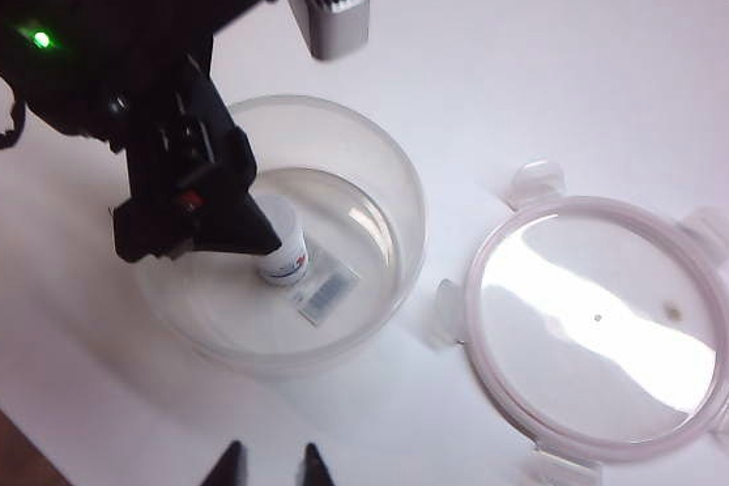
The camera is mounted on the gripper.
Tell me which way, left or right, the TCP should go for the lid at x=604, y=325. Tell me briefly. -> Right.
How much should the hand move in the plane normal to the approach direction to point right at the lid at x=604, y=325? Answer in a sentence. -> Shift 16.7 centimetres to the right and 15.6 centimetres down.
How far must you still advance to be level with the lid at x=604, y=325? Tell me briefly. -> 20.4 centimetres from the fingertips.
